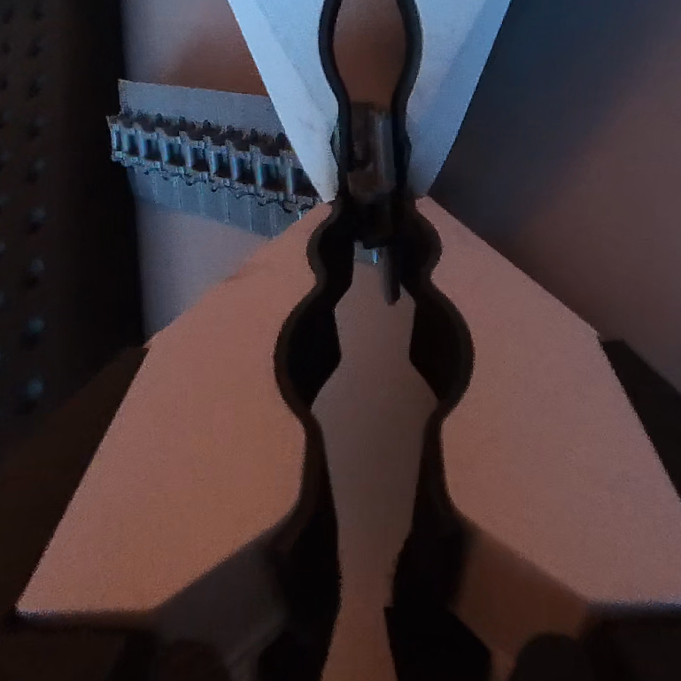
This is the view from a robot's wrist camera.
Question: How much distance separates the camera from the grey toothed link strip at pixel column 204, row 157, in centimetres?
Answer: About 18.4 cm

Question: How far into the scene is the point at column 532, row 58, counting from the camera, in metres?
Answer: About 0.156 m

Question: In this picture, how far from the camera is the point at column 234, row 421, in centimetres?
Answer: About 8.6 cm

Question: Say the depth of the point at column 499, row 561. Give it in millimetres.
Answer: About 70 mm

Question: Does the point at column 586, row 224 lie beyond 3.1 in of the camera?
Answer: Yep

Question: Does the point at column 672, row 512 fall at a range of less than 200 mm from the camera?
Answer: Yep

